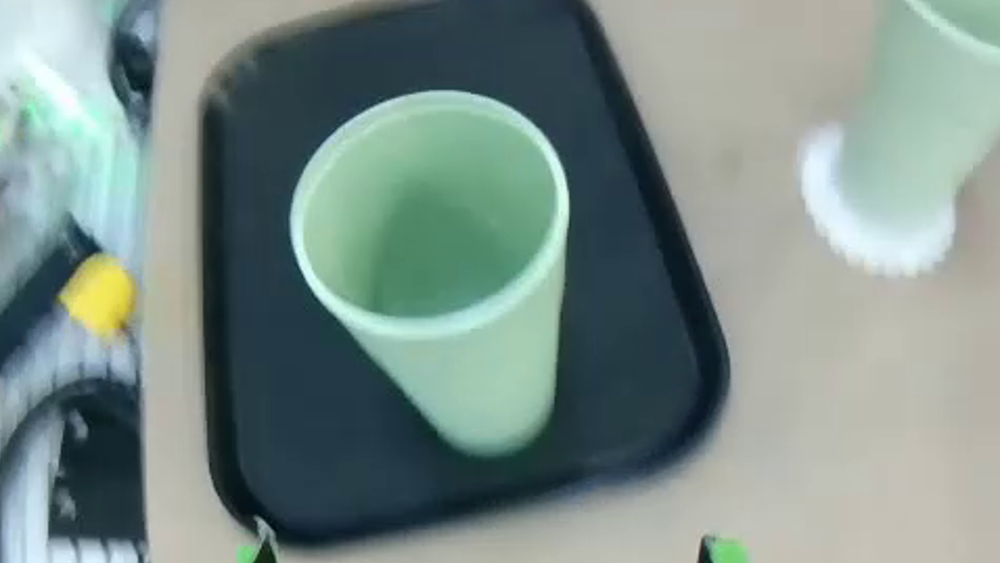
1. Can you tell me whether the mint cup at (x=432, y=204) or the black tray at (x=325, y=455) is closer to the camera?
The mint cup
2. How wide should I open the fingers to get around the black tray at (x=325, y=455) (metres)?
0.261 metres
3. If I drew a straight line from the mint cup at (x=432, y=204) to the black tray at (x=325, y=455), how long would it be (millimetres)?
149 millimetres
